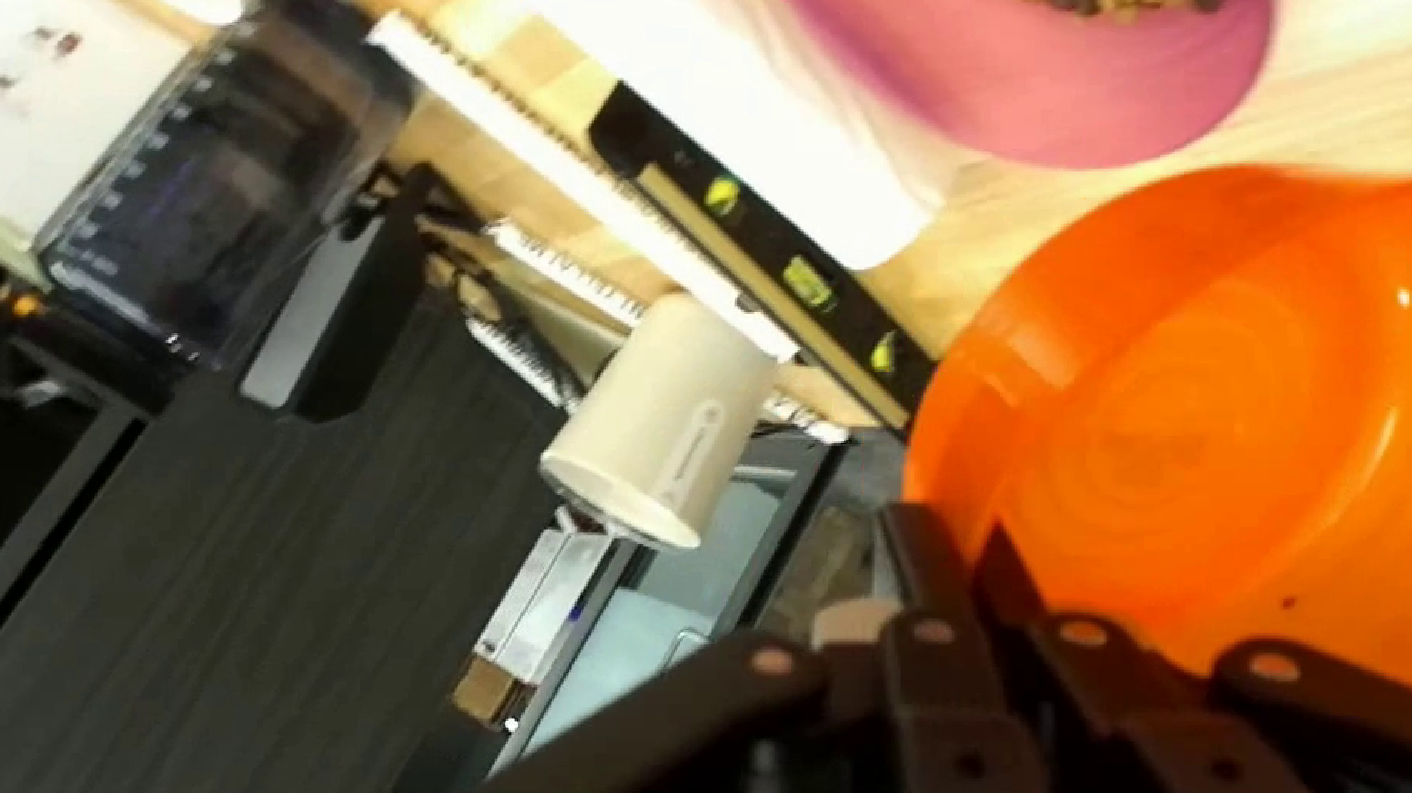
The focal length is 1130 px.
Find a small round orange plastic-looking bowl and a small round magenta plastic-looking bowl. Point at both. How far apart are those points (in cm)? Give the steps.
Small round orange plastic-looking bowl: pixel (1312, 414), depth ≈ 20.3 cm
Small round magenta plastic-looking bowl: pixel (1052, 86), depth ≈ 30.1 cm
Offset in the image plane ≈ 9.4 cm
Depth offset = 30.1 − 20.3 = 9.8 cm
Distance = √(offset in the image plane² + depth offset²) = √(9.4² + 9.8²) = 13.6 cm
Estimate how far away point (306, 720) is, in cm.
110.6
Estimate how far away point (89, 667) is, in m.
1.054
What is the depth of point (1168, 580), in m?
0.215
